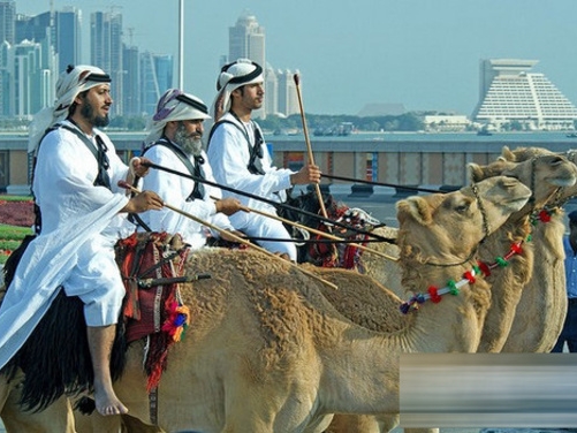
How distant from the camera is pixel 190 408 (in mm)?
10930

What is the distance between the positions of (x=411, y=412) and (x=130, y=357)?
7.39 m

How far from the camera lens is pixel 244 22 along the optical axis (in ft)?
74.4

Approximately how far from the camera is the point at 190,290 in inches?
432

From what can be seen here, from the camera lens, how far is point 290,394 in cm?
1050

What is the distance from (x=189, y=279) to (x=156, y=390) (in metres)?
0.51

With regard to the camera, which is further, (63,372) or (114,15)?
(114,15)

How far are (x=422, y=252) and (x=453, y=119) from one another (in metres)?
37.7

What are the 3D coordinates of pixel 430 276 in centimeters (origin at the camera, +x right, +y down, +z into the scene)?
(60, 26, 1061)

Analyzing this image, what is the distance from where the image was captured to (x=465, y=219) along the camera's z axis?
10597 mm

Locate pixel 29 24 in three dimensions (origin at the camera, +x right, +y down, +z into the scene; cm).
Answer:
(-304, -225, 2953)

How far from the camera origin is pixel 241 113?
15.9 meters

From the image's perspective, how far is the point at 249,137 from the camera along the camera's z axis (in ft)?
51.3

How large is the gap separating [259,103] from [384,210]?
44195mm

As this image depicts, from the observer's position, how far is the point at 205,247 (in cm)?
1228

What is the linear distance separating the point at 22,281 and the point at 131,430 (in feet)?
8.70

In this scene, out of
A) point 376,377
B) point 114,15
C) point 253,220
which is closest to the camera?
point 376,377

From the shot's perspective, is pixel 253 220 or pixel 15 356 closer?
pixel 15 356

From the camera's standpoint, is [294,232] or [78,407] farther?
[294,232]

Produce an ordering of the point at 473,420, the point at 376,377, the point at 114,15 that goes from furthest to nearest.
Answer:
the point at 114,15 → the point at 376,377 → the point at 473,420

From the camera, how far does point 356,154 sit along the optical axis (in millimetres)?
68685

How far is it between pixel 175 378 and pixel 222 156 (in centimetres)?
446

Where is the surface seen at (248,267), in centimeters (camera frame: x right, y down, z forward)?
(-18, 22, 1102)
